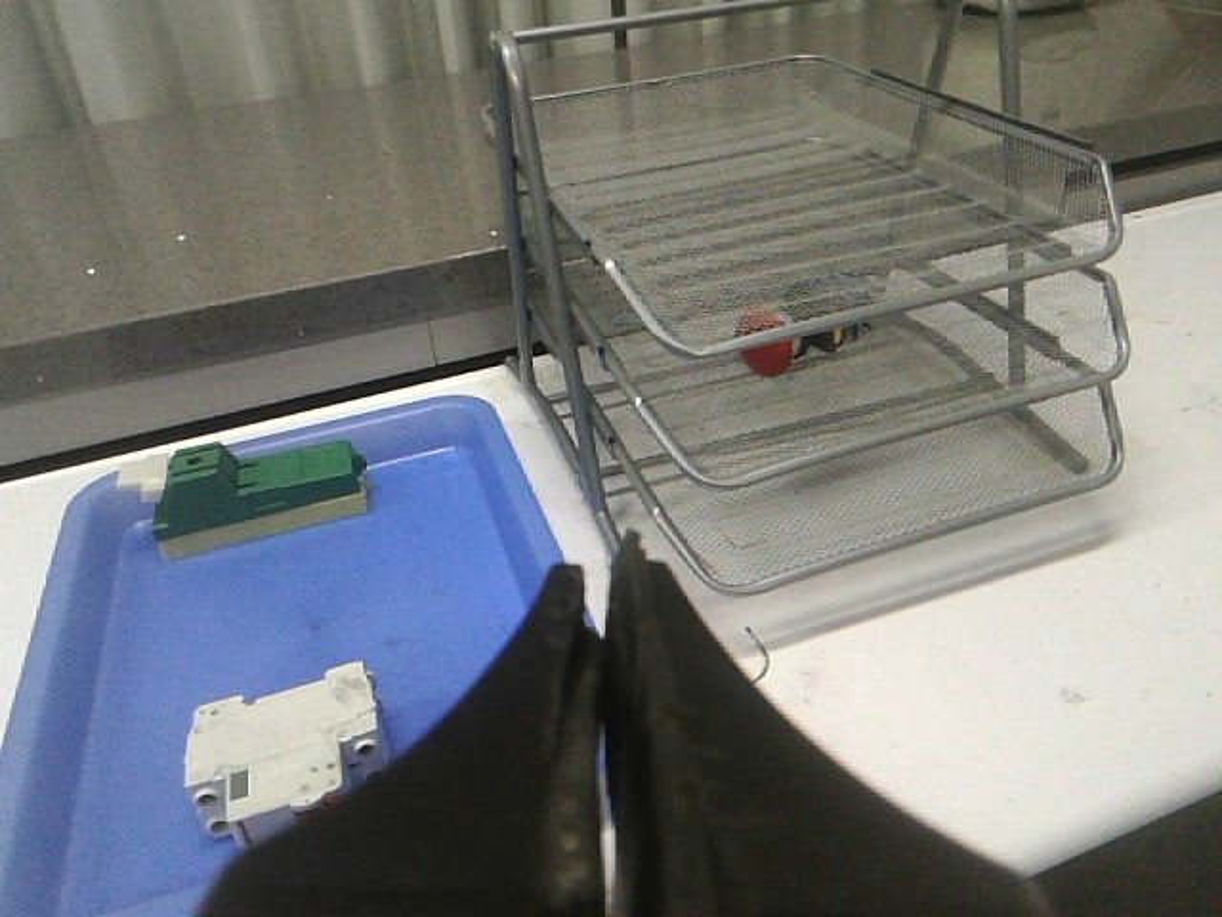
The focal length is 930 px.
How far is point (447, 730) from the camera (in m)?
0.080
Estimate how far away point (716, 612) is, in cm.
48.4
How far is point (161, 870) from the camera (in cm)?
38.2
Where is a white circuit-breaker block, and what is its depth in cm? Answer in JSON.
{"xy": [277, 755], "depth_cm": 38.2}
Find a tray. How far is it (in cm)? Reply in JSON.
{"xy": [732, 190], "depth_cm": 57.2}
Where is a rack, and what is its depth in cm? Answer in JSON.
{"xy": [829, 281], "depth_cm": 45.0}
